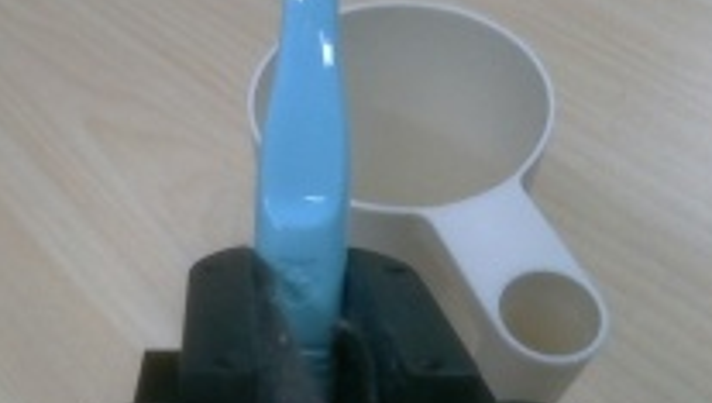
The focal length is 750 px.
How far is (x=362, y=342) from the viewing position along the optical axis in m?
0.083

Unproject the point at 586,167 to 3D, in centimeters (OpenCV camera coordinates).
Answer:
(8.6, -1.2, 30.6)

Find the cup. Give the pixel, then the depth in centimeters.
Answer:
(411, 118), 23.4 centimeters

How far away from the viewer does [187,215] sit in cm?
29.1

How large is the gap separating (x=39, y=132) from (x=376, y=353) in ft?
0.918

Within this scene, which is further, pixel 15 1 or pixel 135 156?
pixel 15 1

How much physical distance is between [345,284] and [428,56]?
137 millimetres

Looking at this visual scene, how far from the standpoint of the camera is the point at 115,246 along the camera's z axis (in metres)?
0.281

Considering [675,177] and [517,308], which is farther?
[675,177]

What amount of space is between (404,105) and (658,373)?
0.120 m

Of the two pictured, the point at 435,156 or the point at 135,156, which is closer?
the point at 435,156

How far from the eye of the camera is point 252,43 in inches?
13.81

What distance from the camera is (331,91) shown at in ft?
0.301

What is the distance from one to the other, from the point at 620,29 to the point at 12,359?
0.288 m

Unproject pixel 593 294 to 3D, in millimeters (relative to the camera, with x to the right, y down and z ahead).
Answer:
(46, 19, 156)

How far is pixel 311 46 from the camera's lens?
91 mm

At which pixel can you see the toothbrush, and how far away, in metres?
(300,105), 0.091 metres

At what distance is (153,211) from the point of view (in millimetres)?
291

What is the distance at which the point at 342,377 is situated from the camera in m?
0.090
